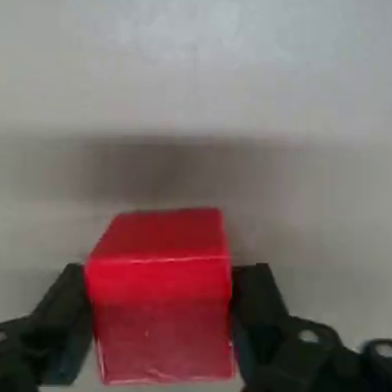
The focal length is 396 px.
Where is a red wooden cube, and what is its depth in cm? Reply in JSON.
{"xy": [159, 290], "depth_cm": 11.9}
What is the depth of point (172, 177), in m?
0.172
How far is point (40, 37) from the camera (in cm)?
16.3
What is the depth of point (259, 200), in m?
0.173
